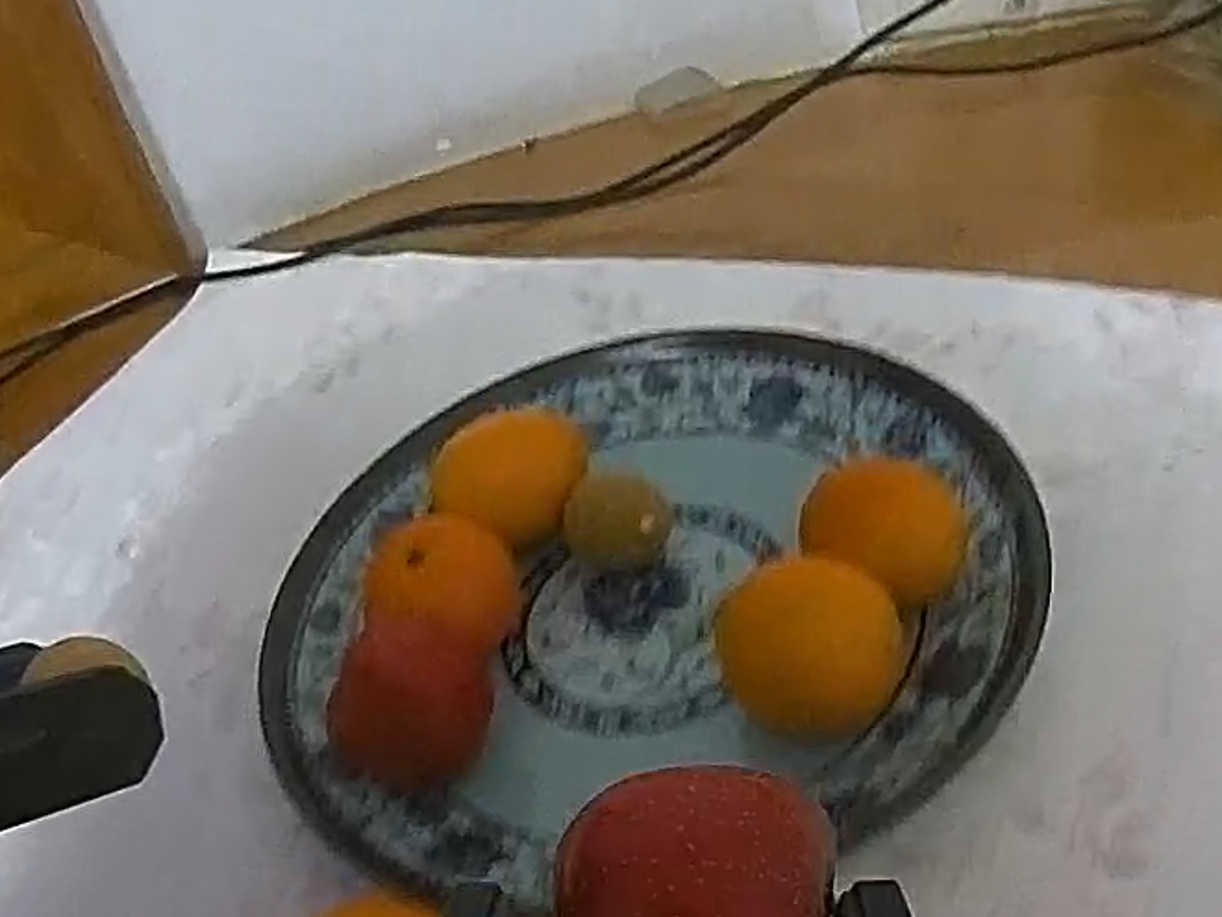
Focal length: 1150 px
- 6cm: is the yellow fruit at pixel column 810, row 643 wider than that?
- No.
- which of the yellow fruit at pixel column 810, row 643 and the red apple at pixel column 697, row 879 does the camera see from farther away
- The yellow fruit.
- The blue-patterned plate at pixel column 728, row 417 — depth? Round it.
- 30cm.
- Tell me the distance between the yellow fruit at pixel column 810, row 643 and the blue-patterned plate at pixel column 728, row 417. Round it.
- 11cm.
